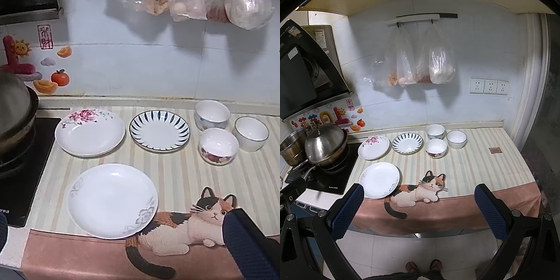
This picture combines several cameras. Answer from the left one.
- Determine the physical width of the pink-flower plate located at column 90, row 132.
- 8.3 inches
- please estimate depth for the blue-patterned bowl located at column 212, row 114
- 29.3 inches
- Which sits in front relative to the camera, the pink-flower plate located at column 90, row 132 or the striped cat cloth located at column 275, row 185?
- the striped cat cloth
